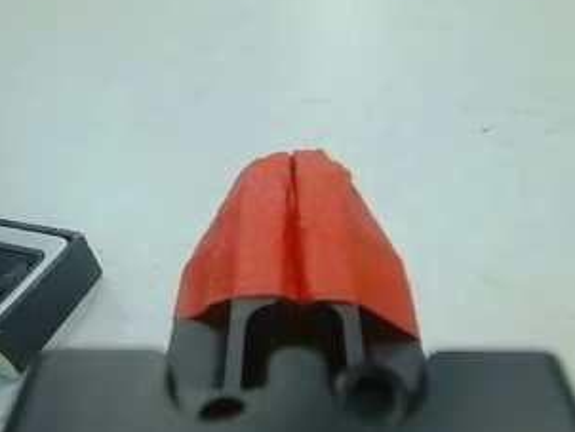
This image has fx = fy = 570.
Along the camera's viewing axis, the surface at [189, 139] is 0.28 metres out.
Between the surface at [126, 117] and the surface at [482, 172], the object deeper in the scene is the surface at [126, 117].
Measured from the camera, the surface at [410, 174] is 0.23 metres away.
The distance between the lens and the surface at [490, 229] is 0.20 metres.
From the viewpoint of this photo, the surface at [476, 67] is 0.30 metres away.
